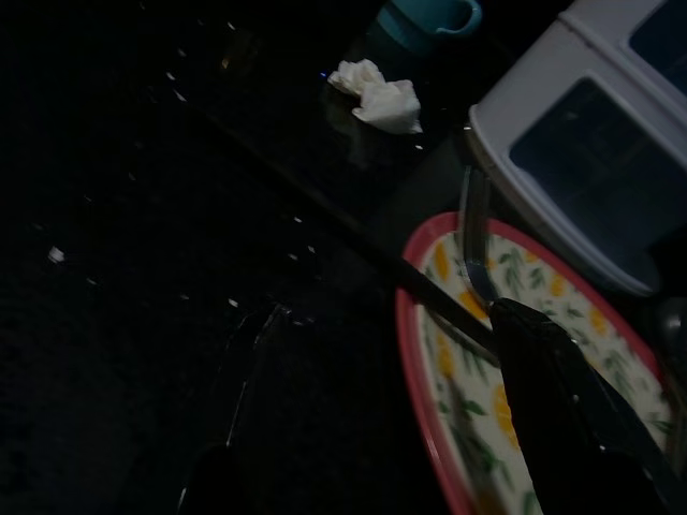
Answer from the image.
Tell me the distance from the viewpoint to the plate at (x=428, y=408). about 14 centimetres
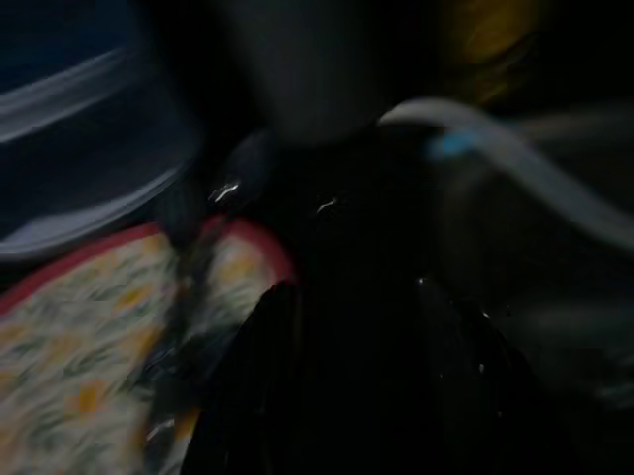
Tell me the distance from the viewpoint to the floral plate at (x=79, y=336). about 23 centimetres
